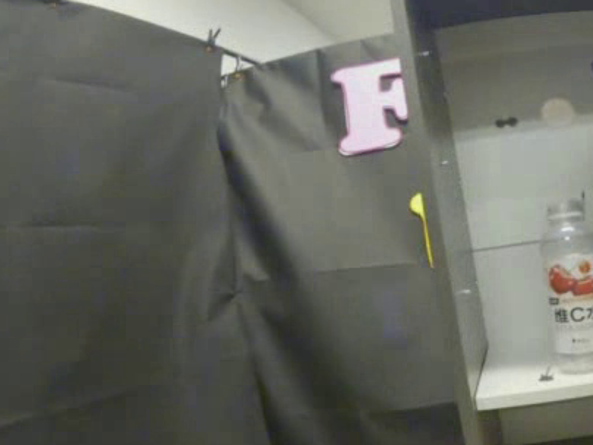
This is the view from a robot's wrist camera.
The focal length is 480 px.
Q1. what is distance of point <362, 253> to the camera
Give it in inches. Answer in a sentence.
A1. Point <362, 253> appears at a camera distance of 46 inches.

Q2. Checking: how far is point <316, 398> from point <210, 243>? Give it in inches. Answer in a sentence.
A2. Taking depth into account, point <316, 398> and point <210, 243> are 21 inches apart.

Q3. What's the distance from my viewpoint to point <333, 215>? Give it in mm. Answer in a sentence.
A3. Relative to the camera, point <333, 215> sits at a depth of 1234 millimetres.

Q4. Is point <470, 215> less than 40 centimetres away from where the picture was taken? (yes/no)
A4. no

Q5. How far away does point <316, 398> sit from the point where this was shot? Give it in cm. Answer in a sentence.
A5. Point <316, 398> has a depth from the camera of 112 centimetres.

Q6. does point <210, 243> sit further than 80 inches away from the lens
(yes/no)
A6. no

